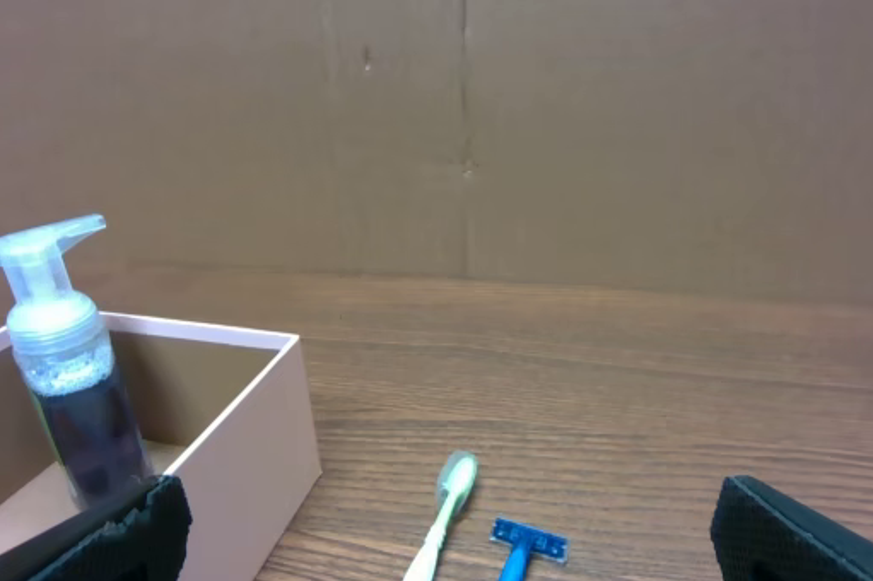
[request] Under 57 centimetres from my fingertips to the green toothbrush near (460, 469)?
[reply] Yes.
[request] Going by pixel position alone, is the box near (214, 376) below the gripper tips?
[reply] No.
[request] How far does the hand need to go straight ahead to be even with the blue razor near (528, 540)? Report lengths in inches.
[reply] Looks like 5.7 inches.
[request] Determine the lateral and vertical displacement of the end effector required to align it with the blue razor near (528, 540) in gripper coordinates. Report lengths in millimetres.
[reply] The sideways and vertical offset from the gripper's axis to the blue razor near (528, 540) is 45 millimetres to the right and 166 millimetres down.
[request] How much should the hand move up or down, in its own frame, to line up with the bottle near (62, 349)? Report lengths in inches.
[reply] The up/down move of the end effector in its own frame that lines it up with the bottle near (62, 349) is 2.9 inches down.
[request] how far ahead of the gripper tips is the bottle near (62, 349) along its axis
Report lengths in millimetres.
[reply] 185 millimetres along the approach axis.
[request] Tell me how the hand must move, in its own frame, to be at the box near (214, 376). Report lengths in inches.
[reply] In the end effector's frame, the offset from the fingertips to the box near (214, 376) is 5.7 inches to the left, 4.5 inches down and 8.8 inches forward.
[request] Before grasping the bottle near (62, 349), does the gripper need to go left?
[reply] Yes.
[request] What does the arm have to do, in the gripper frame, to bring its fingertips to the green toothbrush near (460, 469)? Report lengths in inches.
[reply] The hand-frame displacement from the fingertips to the green toothbrush near (460, 469) is 0.4 inches to the right, 6.2 inches down and 7.6 inches forward.
